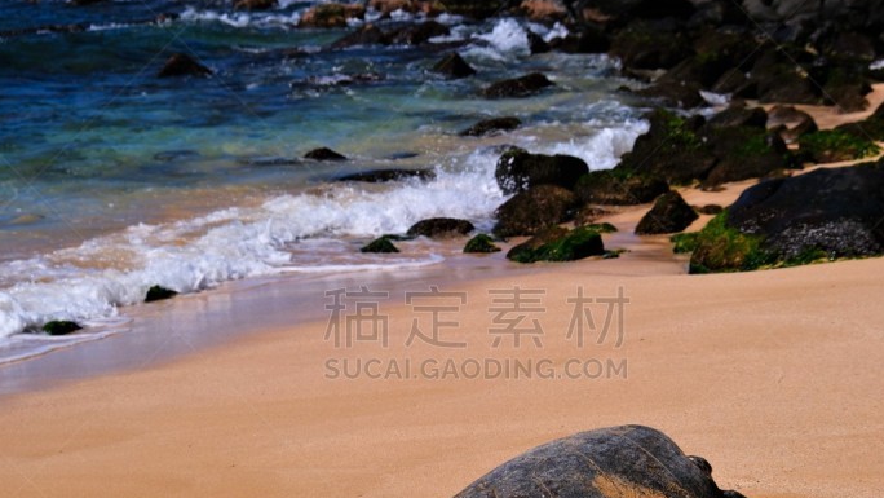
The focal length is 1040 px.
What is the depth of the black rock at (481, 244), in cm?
1098.4
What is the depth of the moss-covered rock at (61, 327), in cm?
848.4
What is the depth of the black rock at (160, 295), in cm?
950.8
